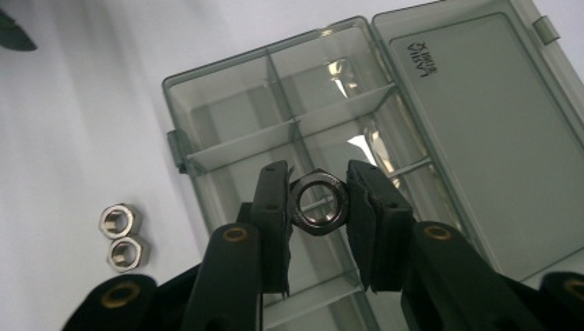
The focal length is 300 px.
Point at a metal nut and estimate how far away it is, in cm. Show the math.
Position in the image: (120, 219)
Opposite edges: (120, 204), (120, 237)
Apparent size = 237 − 204 = 33 px
Physical size ≈ 2.1 cm
Distance from the camera = focal length × physical size / apparent size = 300 × 2.1 / 33 = 19.1 cm
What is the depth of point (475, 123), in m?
0.215
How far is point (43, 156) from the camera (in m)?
0.205
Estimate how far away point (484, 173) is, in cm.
20.8
